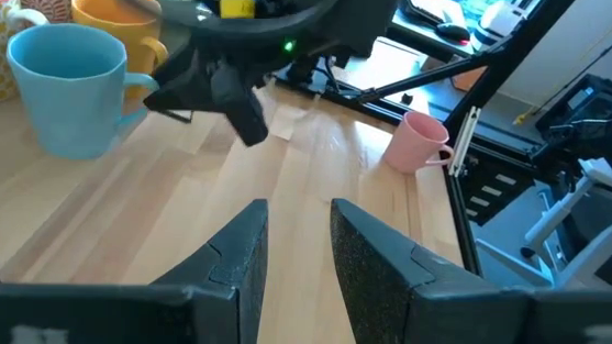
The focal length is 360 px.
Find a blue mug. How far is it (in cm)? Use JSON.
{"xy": [67, 58], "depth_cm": 32.8}
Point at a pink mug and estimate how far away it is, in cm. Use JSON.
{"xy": [421, 135], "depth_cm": 71.3}
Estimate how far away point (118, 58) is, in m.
0.319
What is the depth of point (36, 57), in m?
0.306
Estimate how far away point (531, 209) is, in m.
2.028
